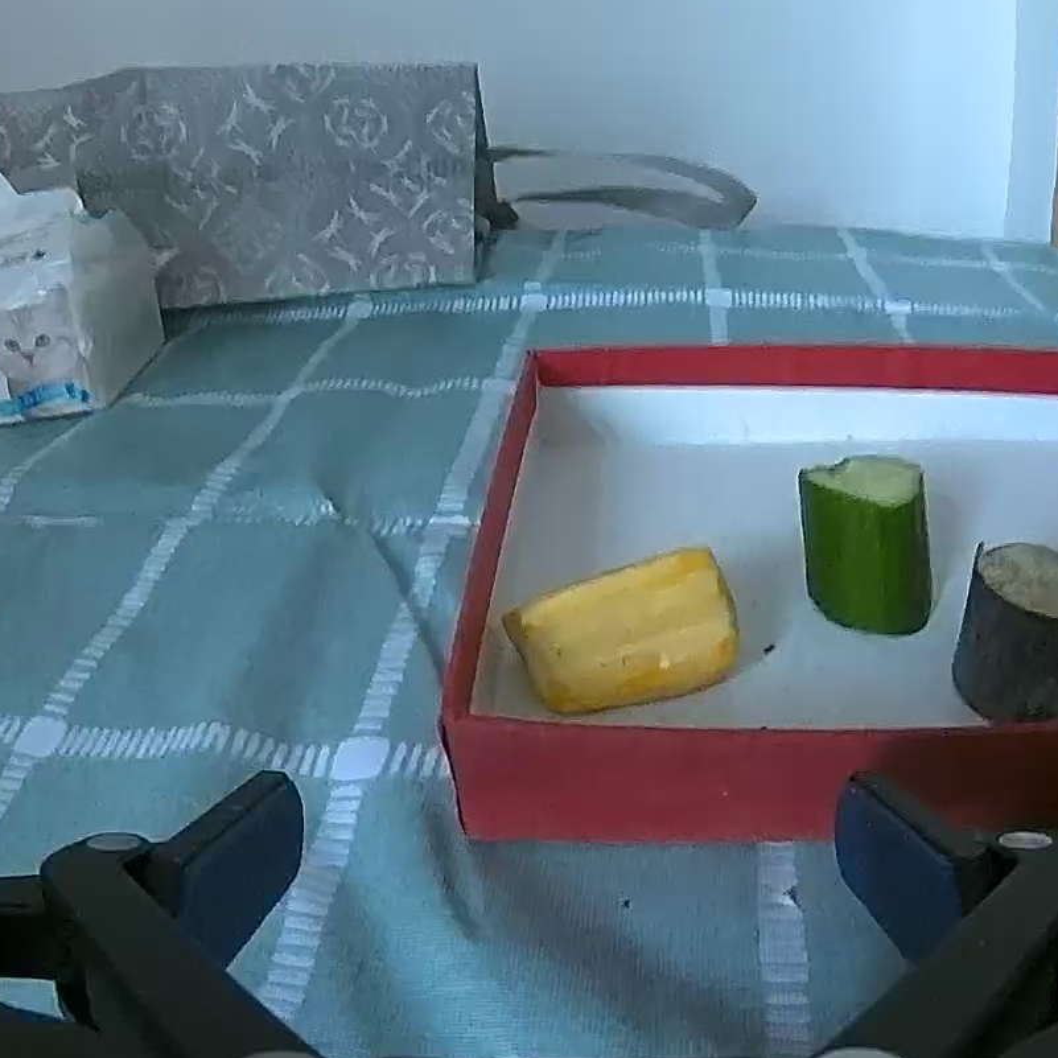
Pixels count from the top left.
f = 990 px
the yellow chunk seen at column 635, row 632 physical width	0.030 meters.
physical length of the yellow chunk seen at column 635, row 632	0.048 meters.
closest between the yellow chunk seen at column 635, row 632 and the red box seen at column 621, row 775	The red box.
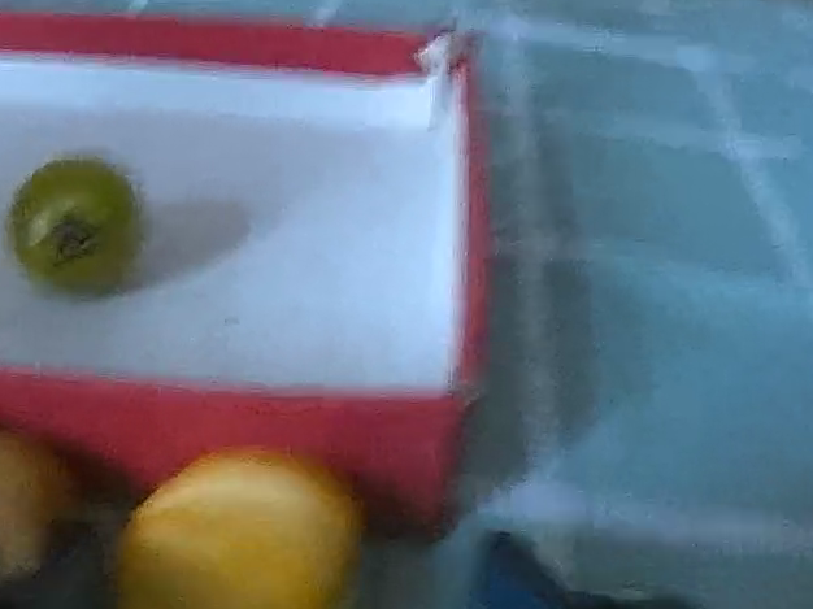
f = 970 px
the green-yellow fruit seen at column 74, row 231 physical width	0.033 meters.
